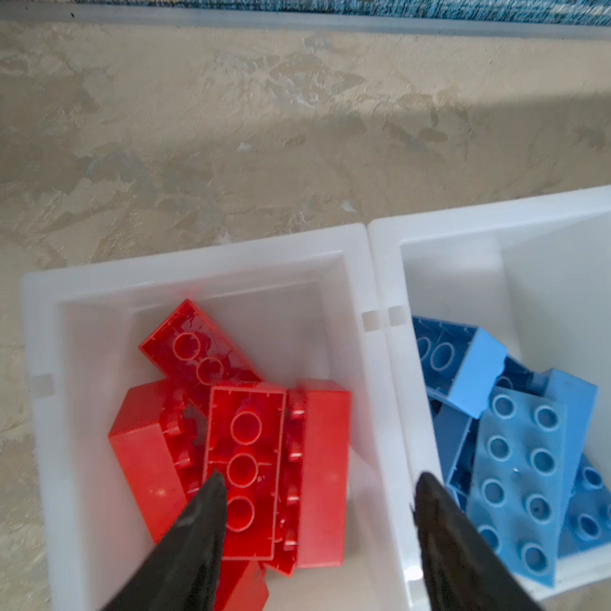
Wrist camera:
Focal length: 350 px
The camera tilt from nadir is 6 degrees.
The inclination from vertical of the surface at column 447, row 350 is 17 degrees.
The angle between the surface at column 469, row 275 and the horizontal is 5 degrees.
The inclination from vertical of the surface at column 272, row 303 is 85 degrees.
